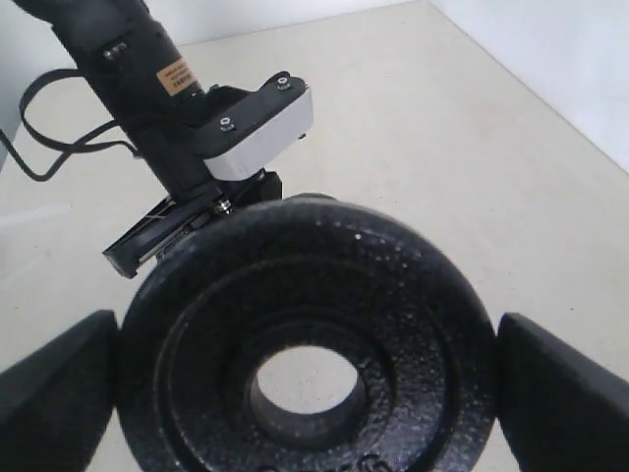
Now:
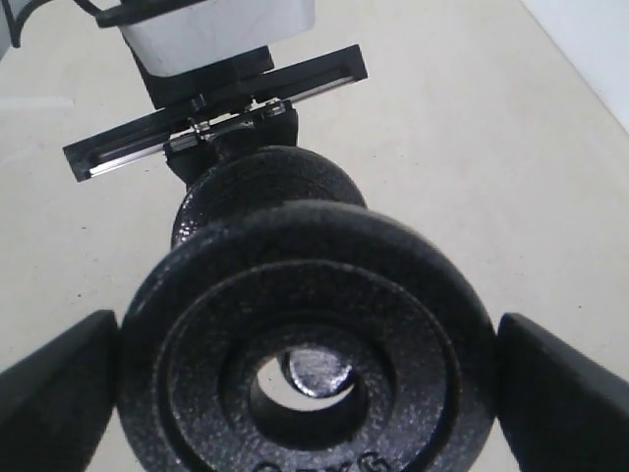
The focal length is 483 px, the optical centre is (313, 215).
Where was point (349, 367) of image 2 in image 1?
moved
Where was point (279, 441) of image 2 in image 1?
on the gripper
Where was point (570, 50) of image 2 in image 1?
[518, 68]
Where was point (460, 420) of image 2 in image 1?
moved
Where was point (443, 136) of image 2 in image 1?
[416, 170]
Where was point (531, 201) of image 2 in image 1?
[508, 216]
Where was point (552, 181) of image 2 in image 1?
[525, 193]
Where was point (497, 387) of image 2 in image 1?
on the gripper
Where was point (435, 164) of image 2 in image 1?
[414, 199]
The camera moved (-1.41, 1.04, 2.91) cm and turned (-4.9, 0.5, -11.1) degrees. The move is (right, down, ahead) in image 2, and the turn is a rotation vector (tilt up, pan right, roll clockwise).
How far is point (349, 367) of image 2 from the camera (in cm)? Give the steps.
In image 1: it moved, so can't triangulate
Depth ~ 8.9 cm
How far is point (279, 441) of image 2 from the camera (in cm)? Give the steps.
In image 1: it moves with the camera, so can't triangulate
Depth ~ 6.6 cm
